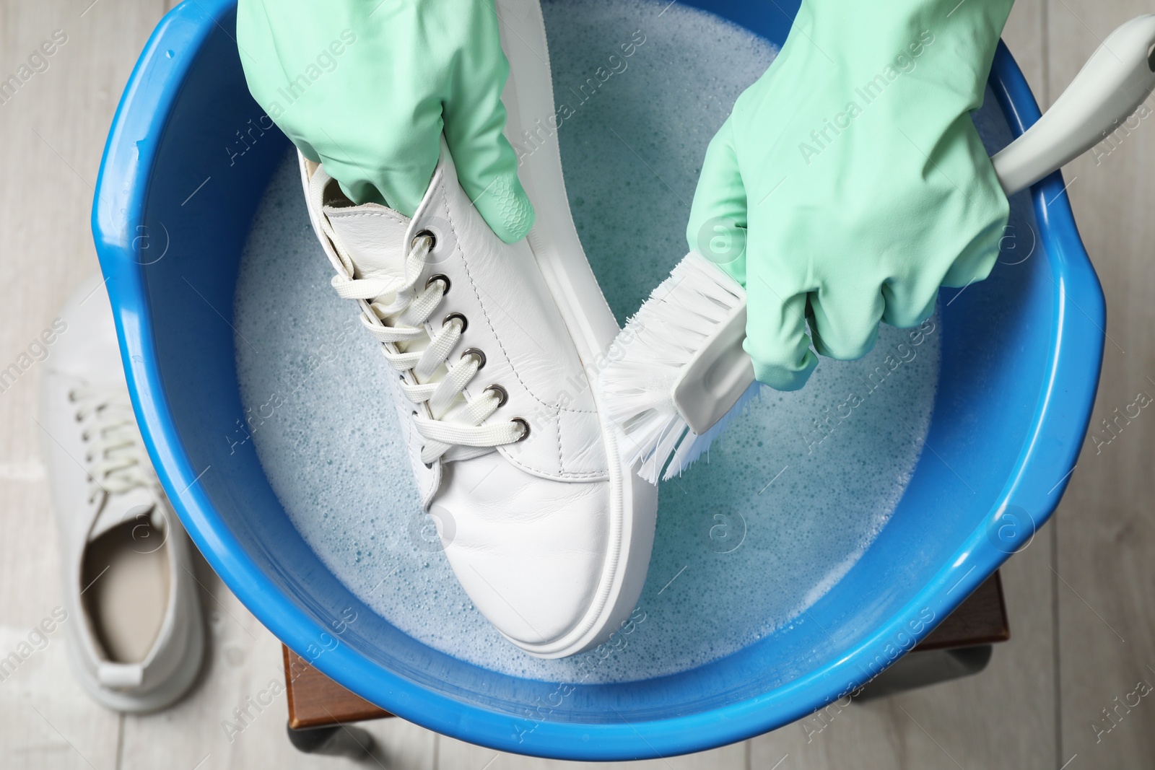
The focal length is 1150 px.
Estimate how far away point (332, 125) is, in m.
0.448
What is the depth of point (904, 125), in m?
0.403
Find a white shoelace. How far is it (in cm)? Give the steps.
Pixel: (425, 364)
Opposite edges: (386, 278), (483, 454)
Size in the image = sqrt((483 - 386)^2 + (454 - 278)^2) = 201 px
True size ≈ 8.8 cm
Distance from the camera = focal length * true size / size in the image = 1150 * 8.8 / 201 = 50.3 cm
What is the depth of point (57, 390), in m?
0.696
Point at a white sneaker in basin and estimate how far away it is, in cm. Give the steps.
Pixel: (496, 412)
Opposite edges: (305, 159), (603, 637)
Size in the image = sqrt((603 - 305)^2 + (637 - 159)^2) = 563 px
True size ≈ 24.9 cm
Distance from the camera = focal length * true size / size in the image = 1150 * 24.9 / 563 = 50.9 cm
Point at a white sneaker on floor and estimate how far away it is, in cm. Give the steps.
Pixel: (115, 525)
Opposite edges: (78, 289), (150, 708)
Size in the image = sqrt((150 - 78)^2 + (708 - 289)^2) = 425 px
True size ≈ 25.2 cm
Distance from the camera = focal length * true size / size in the image = 1150 * 25.2 / 425 = 68.2 cm
